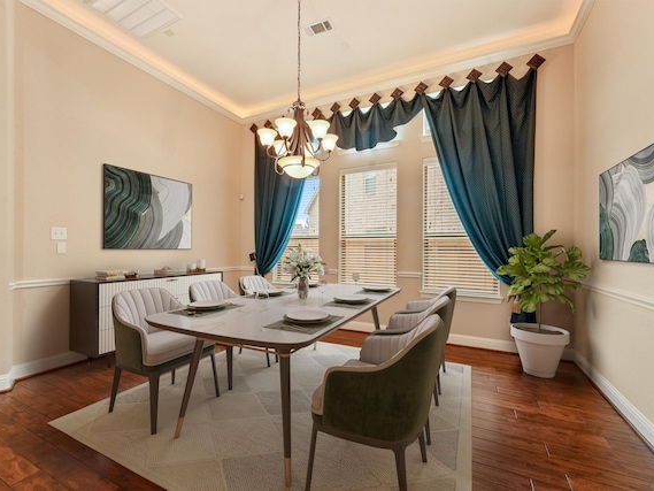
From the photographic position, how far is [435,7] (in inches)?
119

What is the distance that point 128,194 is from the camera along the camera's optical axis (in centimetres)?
369

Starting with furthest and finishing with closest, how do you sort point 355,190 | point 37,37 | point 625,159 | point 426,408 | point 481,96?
1. point 355,190
2. point 481,96
3. point 37,37
4. point 625,159
5. point 426,408

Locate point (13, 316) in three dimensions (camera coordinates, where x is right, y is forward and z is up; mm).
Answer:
(-2823, 2782, -639)

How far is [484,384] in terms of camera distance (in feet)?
9.19

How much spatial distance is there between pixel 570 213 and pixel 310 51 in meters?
3.44

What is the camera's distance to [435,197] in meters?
4.09

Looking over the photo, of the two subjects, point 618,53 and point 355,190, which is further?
point 355,190

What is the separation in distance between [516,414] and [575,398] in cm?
68

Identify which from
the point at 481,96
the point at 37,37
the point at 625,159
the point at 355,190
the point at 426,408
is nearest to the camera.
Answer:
the point at 426,408

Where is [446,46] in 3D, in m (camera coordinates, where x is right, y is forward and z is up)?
(1.40, 3.66, 2.33)

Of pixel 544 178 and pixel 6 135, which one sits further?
pixel 544 178

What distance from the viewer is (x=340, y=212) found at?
4669 millimetres

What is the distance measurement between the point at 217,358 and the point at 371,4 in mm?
3938

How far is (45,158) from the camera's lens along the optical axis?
2.99m

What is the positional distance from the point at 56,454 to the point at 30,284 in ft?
5.96

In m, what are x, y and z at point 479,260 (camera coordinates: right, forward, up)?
(1.89, 3.86, -0.18)

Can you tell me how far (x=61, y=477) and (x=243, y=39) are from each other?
4.05 metres

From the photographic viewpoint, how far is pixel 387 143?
434 cm

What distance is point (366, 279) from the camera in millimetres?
4558

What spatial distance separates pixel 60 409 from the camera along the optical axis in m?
2.30

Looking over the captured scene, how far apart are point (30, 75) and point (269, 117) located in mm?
3003

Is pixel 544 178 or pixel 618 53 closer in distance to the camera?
pixel 618 53
